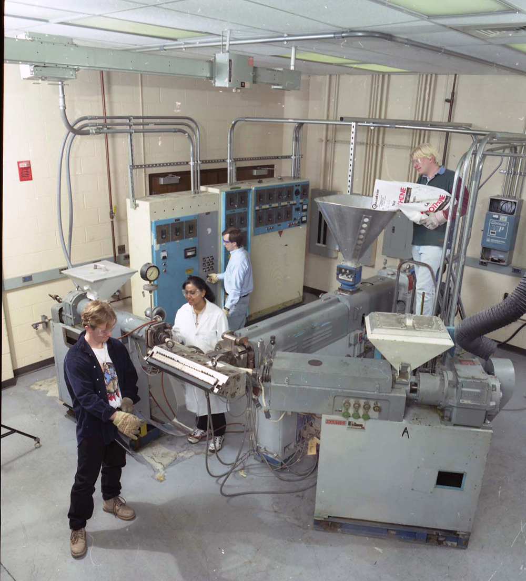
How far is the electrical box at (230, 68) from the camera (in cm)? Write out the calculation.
Edge pixels: (212, 70), (254, 70)
True size ≈ 28.7 cm
Apparent size = 254 - 212 = 42 px
Focal length ≈ 500 px
Distance = focal length * true size / apparent size = 500 * 28.7 / 42 = 341.7 cm
